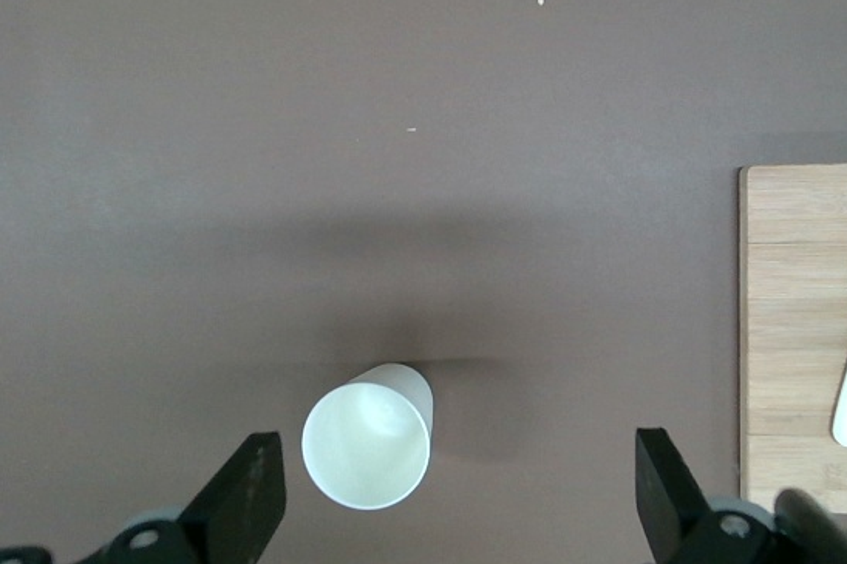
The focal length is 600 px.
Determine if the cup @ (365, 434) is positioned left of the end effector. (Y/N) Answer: Y
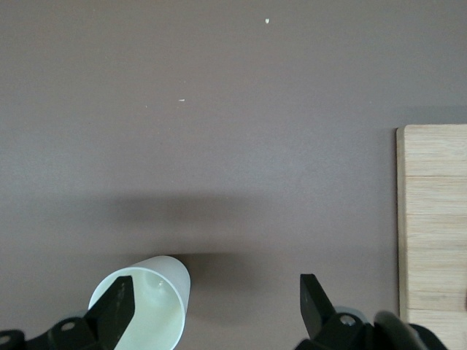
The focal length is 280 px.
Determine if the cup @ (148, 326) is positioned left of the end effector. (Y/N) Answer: Y
